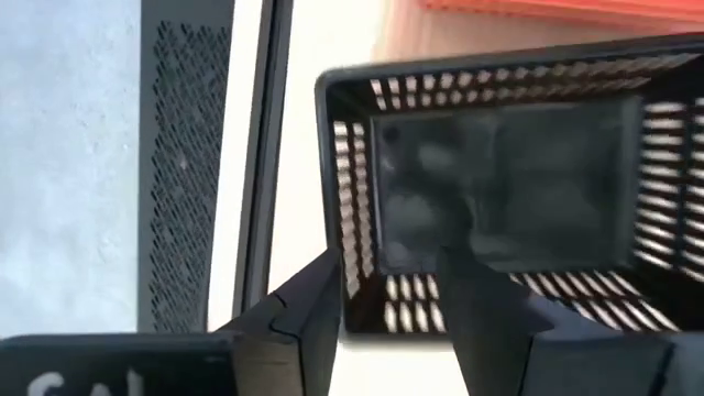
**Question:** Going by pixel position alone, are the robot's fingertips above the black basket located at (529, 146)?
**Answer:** No.

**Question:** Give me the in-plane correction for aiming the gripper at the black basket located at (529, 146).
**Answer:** About 7.7 centimetres right and 2.0 centimetres up.

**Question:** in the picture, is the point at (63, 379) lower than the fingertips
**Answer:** Yes.

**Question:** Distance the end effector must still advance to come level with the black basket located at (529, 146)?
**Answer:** Close to 8.1 centimetres.

